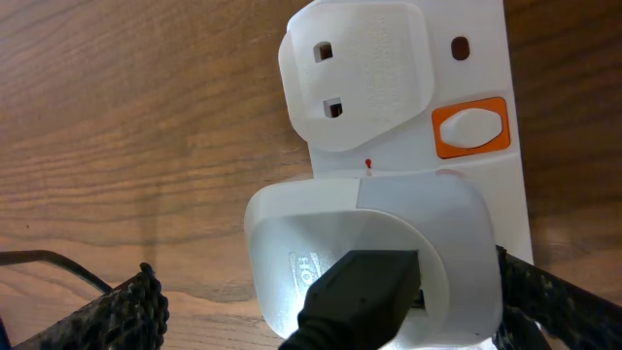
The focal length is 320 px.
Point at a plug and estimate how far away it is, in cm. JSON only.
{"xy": [355, 59], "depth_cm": 9.7}
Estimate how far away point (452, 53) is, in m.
0.09
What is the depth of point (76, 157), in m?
0.21
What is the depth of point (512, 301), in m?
0.07
